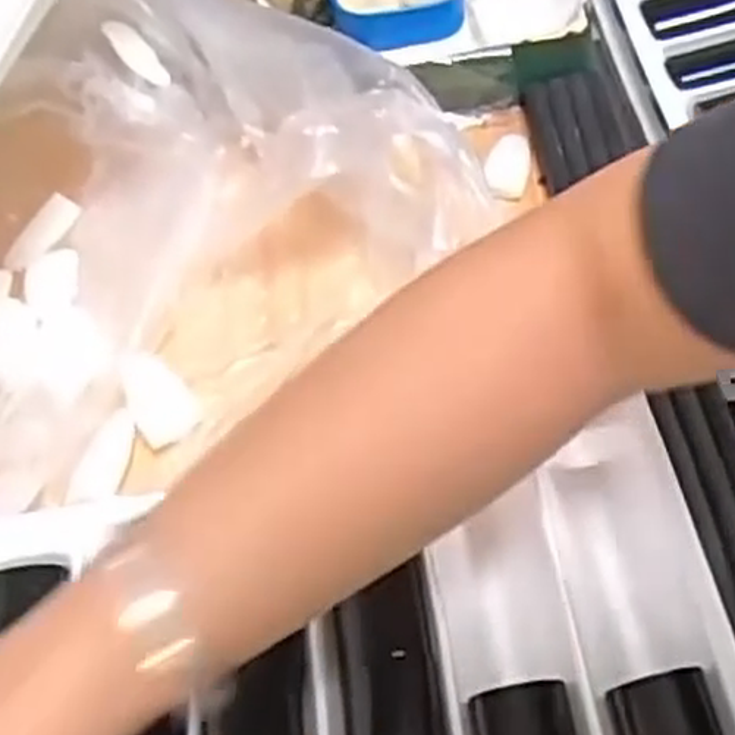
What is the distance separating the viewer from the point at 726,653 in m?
0.358

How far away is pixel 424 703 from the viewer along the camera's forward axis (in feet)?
1.236

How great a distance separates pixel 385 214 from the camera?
49.6cm

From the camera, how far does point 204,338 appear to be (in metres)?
0.492

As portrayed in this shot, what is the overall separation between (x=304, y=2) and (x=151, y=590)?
0.368 meters

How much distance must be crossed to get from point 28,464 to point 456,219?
0.207 m

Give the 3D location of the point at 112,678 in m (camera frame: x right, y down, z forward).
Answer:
(-0.062, 0.076, 0.279)

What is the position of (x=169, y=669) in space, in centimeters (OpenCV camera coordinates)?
(-4.9, 7.5, 28.2)

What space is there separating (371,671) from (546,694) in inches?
2.38

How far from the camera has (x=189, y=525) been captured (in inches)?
11.47

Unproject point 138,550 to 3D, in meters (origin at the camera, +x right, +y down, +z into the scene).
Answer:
(-0.059, 0.047, 0.289)

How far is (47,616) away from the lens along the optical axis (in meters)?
0.283

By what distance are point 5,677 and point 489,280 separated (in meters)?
0.163

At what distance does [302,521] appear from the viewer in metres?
0.296

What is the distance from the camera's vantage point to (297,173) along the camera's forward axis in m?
0.456

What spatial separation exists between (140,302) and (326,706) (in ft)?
0.703

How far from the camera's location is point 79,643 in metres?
0.280

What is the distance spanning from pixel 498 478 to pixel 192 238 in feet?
0.819
